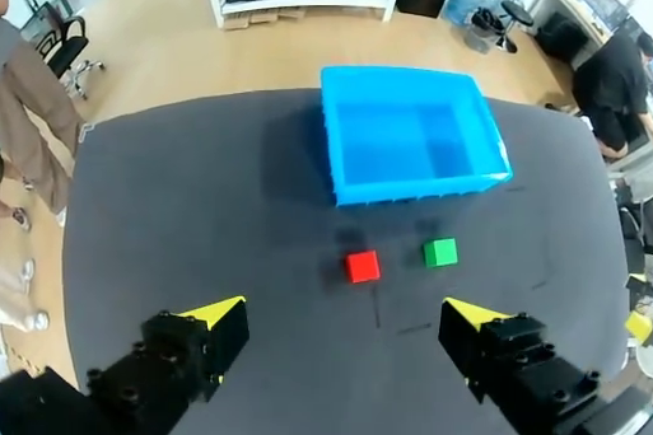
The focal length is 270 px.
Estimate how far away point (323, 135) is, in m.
0.35
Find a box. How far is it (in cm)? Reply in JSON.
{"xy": [414, 187], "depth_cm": 27.8}
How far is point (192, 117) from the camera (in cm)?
33.7
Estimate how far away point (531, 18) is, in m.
1.30
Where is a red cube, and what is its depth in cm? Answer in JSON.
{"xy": [362, 266], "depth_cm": 27.9}
